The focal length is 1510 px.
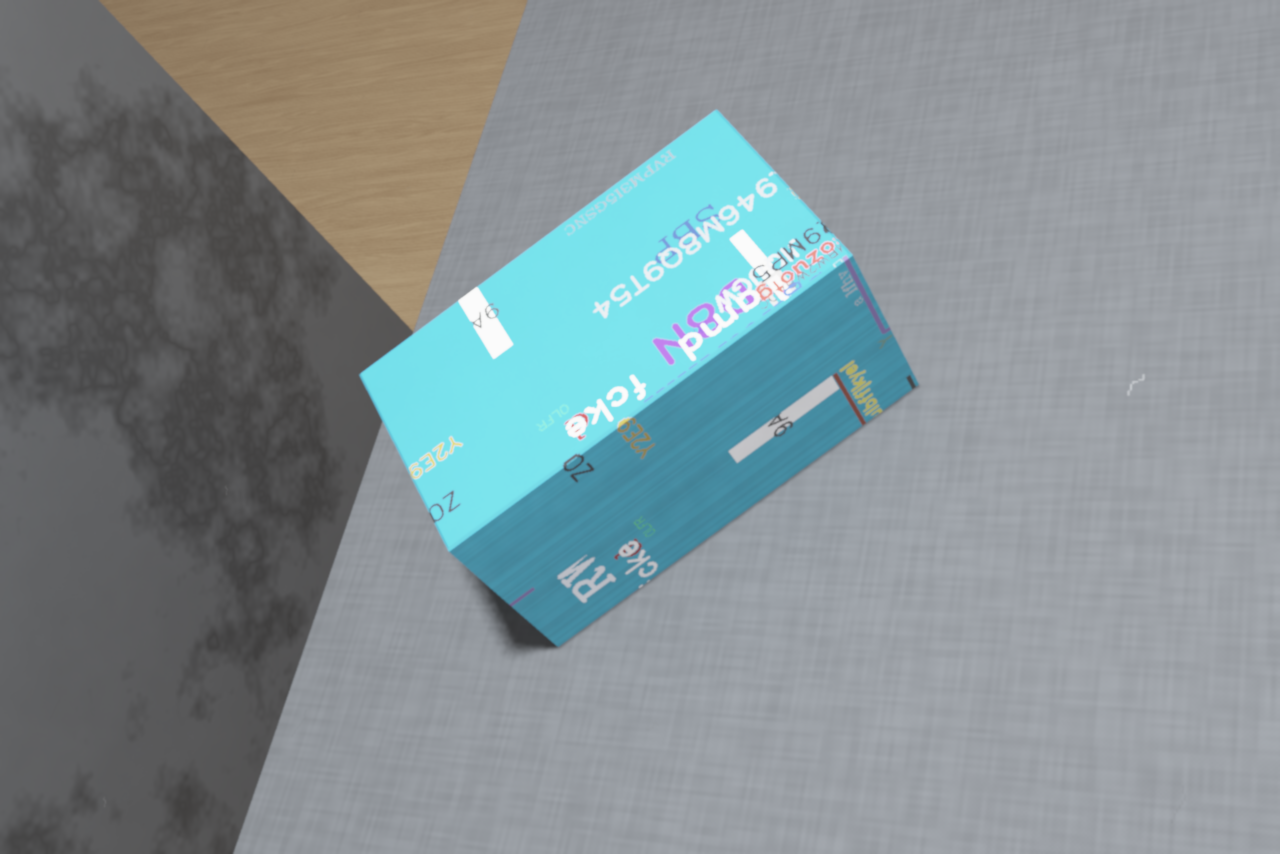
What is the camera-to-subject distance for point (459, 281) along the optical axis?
55.9cm

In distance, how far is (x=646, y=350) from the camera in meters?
0.412

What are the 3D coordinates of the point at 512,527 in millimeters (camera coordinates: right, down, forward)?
(-35, 27, 411)

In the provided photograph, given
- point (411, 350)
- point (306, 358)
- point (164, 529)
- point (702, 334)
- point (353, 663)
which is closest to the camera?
point (702, 334)

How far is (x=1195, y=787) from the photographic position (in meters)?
0.359

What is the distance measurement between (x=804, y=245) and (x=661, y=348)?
48mm

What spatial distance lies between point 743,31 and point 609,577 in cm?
23.2

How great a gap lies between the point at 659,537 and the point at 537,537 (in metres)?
0.042

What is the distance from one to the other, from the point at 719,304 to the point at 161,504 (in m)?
0.500

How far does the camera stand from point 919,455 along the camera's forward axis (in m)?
0.438

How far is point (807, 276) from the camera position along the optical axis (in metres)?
0.402

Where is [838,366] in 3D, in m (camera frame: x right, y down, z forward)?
(0.056, -0.017, 0.428)

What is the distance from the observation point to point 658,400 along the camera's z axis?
404 millimetres

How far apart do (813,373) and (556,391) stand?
0.072 meters

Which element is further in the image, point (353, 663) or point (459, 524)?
point (353, 663)

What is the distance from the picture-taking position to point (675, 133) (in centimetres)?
55.2

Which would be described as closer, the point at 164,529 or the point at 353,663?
the point at 353,663

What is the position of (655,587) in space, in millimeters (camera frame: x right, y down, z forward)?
(5, 48, 453)

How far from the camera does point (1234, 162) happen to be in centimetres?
44.5

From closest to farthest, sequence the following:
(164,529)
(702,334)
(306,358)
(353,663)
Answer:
(702,334) < (353,663) < (164,529) < (306,358)

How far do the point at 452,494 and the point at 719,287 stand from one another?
0.093 meters

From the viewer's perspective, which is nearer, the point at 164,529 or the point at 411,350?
the point at 411,350

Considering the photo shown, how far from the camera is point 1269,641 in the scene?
14.54 inches
